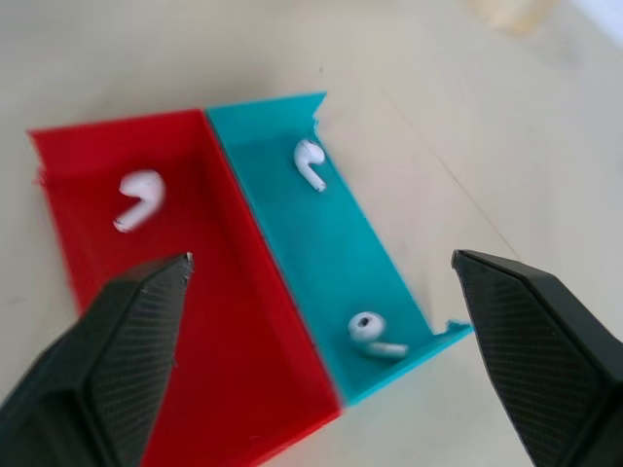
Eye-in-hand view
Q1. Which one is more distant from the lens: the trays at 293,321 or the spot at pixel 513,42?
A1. The spot at pixel 513,42.

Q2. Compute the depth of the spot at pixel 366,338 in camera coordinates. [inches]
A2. 7.5 inches.

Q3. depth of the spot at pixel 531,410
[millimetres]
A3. 70 millimetres.

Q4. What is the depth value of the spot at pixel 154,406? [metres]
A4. 0.075 metres.

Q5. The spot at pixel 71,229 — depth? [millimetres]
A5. 184 millimetres.

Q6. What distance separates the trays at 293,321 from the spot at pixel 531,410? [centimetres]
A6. 10.8 centimetres.

